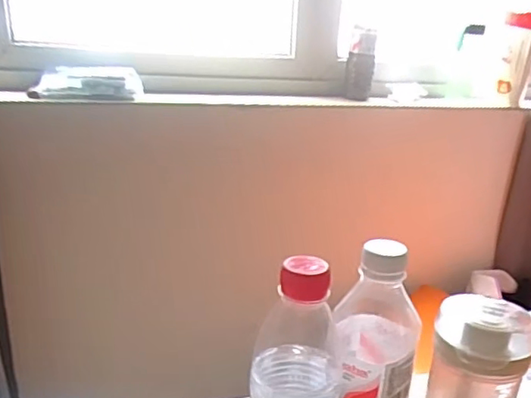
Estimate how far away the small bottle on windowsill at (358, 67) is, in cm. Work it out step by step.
Edges: (366, 28), (355, 100)
Physical span ≈ 17.4 cm
Span in the image = sqrt((366 - 355)^2 + (100 - 28)^2) = 73 px
Focal length ≈ 580 px
Distance = focal length * physical span / span in the image = 580 * 17.4 / 73 = 138.2 cm
